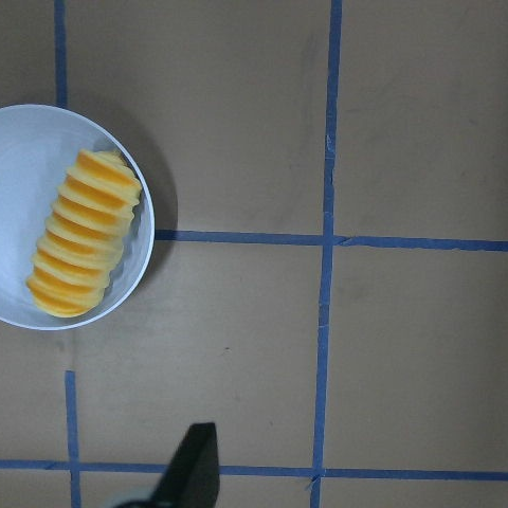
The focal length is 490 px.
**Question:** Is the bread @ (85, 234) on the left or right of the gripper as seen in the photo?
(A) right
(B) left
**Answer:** (B) left

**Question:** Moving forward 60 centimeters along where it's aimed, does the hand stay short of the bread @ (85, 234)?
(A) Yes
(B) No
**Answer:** (B) No

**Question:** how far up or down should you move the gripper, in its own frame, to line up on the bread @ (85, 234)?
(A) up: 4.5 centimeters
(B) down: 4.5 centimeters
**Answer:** (A) up: 4.5 centimeters

